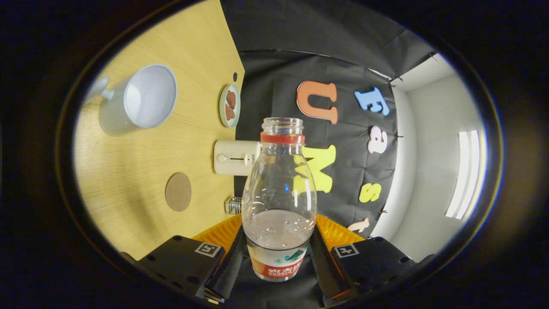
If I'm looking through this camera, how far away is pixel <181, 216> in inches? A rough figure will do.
9 in
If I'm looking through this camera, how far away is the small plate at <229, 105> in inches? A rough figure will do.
21 in
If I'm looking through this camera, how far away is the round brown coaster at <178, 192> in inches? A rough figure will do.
10 in
